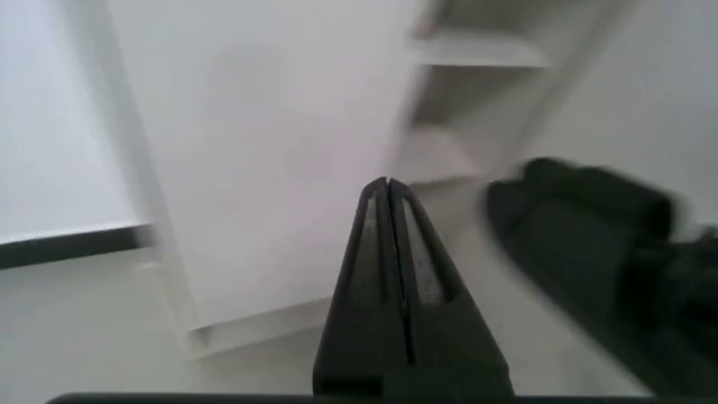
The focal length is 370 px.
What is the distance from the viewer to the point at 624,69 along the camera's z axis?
0.928 ft

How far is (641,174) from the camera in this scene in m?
0.312

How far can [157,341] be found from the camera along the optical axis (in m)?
0.292

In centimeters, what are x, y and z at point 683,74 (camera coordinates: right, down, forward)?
(24.2, -9.7, 26.7)

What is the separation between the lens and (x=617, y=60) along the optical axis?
0.283 metres

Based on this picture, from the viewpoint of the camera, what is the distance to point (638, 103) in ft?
0.945

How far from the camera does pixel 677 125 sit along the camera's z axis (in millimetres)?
282

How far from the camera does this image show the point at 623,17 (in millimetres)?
270

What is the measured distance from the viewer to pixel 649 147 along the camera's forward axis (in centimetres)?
29.8

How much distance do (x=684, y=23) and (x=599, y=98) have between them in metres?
0.067

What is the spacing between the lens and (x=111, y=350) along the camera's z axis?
0.895 ft

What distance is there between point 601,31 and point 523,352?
1.239 ft

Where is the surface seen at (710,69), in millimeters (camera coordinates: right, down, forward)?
(254, -98, 259)

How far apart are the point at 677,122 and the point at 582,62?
85 millimetres

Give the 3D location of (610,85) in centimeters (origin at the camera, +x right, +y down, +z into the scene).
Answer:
(20.6, -9.7, 29.3)
